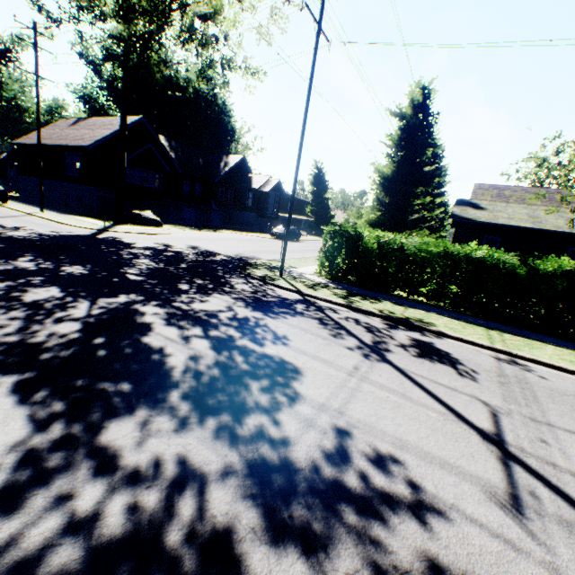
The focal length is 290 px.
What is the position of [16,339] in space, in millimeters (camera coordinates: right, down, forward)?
(-4188, 799, 4445)

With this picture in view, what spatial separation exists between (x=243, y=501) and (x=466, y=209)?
89.1ft

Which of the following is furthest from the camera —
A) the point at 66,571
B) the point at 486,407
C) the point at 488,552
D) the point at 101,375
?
the point at 486,407

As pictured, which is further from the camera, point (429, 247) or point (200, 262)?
point (200, 262)

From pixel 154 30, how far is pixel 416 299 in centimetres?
2162

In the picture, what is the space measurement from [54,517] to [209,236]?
2290cm

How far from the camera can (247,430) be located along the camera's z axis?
331 cm

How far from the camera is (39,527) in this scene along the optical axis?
206 cm

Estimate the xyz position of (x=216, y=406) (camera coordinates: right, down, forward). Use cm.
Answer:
(-89, 150, 363)

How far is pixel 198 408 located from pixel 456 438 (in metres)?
3.36

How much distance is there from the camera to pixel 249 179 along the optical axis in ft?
143

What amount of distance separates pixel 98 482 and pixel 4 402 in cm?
168

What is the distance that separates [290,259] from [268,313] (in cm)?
1038

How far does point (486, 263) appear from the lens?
10031 millimetres

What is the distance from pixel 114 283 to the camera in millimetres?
7824

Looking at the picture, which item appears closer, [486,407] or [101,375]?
[101,375]

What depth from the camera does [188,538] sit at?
7.04 ft

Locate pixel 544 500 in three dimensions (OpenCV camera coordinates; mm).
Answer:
(2696, 2235, 3012)

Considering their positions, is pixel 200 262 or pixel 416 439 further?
pixel 200 262

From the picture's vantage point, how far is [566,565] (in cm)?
240

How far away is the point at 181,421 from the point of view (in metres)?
3.28

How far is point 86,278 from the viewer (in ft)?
26.0

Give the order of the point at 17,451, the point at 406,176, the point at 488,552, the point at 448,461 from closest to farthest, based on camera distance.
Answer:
the point at 488,552 → the point at 17,451 → the point at 448,461 → the point at 406,176
